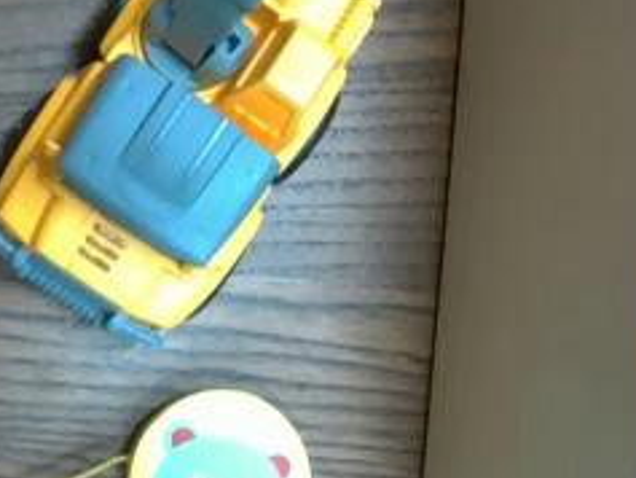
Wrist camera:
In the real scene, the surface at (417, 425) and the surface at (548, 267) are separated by 3 inches, point to point.
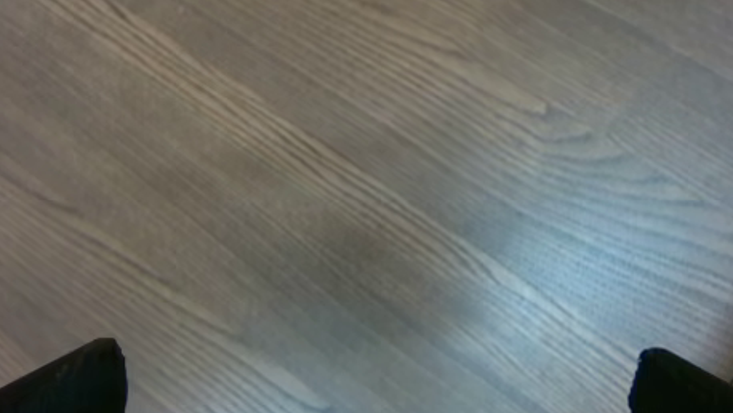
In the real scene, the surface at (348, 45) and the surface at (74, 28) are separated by 10 inches, point to point.
